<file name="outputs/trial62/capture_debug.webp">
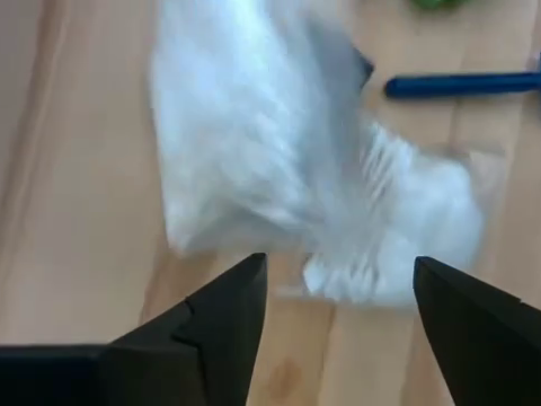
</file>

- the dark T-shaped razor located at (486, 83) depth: 18.0 cm
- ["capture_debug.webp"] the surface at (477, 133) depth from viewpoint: 19.3 cm
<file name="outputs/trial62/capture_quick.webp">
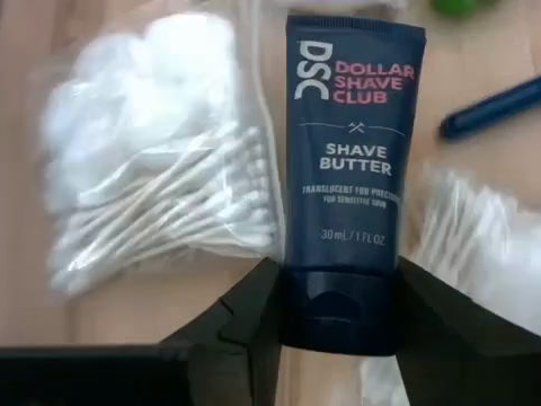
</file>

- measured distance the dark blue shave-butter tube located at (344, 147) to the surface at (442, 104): 7.6 cm
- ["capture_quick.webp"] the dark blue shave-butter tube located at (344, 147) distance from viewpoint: 9.1 cm
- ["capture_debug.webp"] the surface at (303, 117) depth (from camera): 15.0 cm
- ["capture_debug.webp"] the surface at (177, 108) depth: 15.1 cm
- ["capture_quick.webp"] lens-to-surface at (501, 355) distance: 5.0 cm
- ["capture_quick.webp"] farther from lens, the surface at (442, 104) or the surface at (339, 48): the surface at (442, 104)
